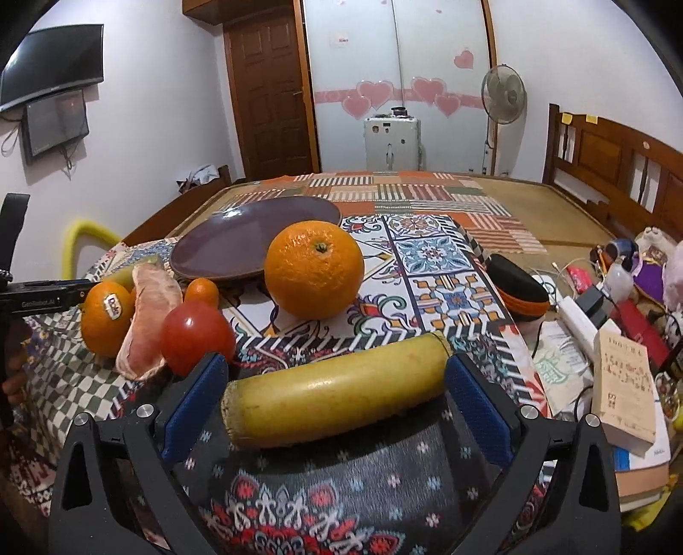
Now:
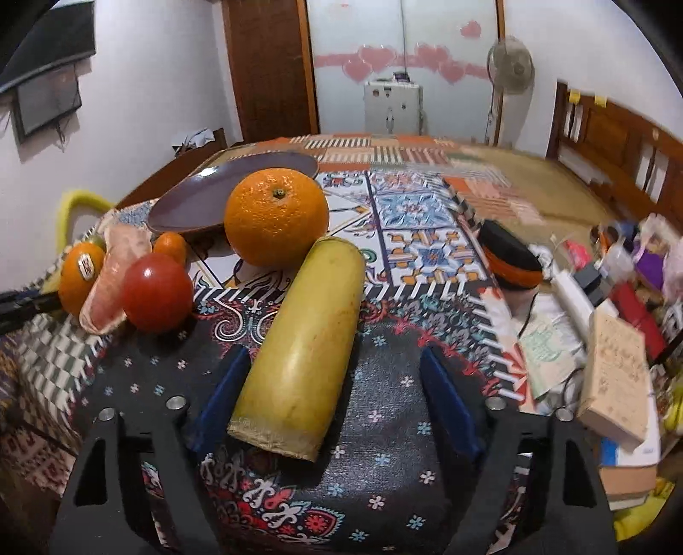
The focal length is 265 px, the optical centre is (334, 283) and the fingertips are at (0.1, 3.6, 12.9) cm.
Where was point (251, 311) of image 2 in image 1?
[295, 358]
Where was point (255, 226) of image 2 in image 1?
[300, 279]
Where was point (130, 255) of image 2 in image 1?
[162, 300]
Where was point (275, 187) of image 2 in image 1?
[316, 240]
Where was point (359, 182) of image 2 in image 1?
[378, 227]
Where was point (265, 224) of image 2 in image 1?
[310, 277]
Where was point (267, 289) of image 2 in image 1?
[307, 337]
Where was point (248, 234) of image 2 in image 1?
[293, 287]
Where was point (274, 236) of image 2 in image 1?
[319, 289]
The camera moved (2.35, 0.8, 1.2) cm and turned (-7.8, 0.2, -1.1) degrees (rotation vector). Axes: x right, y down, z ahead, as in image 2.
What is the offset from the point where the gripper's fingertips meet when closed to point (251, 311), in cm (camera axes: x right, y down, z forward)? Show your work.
In image 1: (295, 358)
Lens distortion: small
Corrected for the turn = (295, 358) rotated by (7.8, -0.2, 1.1) degrees = (294, 320)
Disparity in x = 294 − 251 = 43 px
Pixels from centre = 294 − 334 = -40 px
Depth = (focal length × move right − pixels from centre × move ahead) ÷ disparity = (265 × 2.35 − (-40) × 1.2) ÷ 43 = (622.75 − (-48)) ÷ 43 = 670.75 ÷ 43 = 15.6 cm
Right of the camera = (x − centre x) × depth ÷ focal length = (251 − 334) × 15.6 ÷ 265 = -4.9 cm
Down from the camera = (y − centre y) × depth ÷ focal length = (311 − 283) × 15.6 ÷ 265 = 1.6 cm
From the fingertips = (right, down, depth) − fingertips = (-4.9, 1.6, 15.6) − (0.1, 3.6, 12.9) = (-5.0, -2.0, 2.7) cm
Would the fingertips close on that exact spot? no
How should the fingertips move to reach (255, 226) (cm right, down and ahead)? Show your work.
In image 1: (300, 279)
Lens distortion: too large to triangulate
Estimated depth ≈ 13.8 cm
Right of the camera ≈ -4.3 cm
Down from the camera ≈ -3.1 cm
From the fingertips = (right, down, depth) − fingertips = (-4.3, -3.1, 13.8) − (0.1, 3.6, 12.9) = (-4.4, -6.7, 0.9) cm
Would the fingertips close on that exact spot? no
